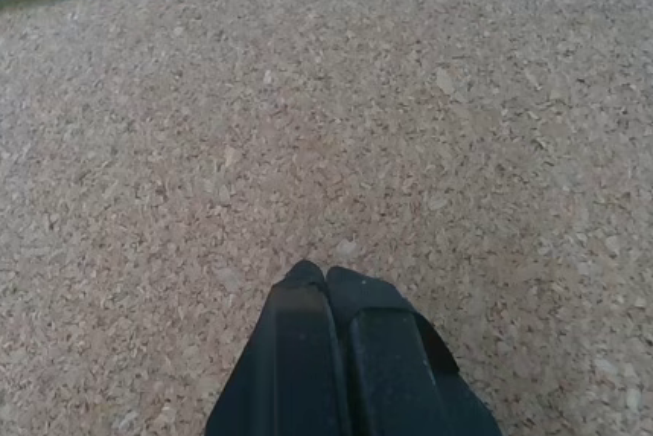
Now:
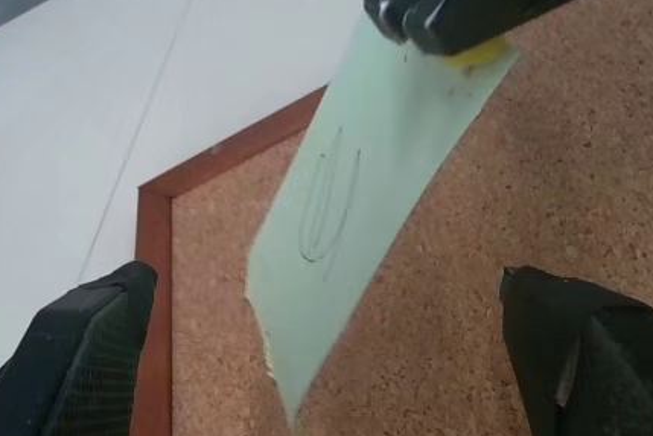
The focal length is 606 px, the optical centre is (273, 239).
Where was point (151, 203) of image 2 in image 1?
out of view
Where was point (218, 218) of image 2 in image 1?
out of view
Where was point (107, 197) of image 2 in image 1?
out of view
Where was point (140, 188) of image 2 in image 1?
out of view
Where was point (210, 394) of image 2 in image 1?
out of view
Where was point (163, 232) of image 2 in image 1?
out of view
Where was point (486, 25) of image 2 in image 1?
on the gripper
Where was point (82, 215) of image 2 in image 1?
out of view
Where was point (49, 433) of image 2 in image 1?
on the gripper
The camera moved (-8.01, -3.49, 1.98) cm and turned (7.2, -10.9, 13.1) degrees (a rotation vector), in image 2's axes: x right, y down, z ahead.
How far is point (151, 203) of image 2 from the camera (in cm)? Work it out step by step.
Same point in image 1: out of view, so can't triangulate
Depth ≈ 25.8 cm
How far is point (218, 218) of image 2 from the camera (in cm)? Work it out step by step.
Same point in image 1: out of view, so can't triangulate
Depth ≈ 23.3 cm
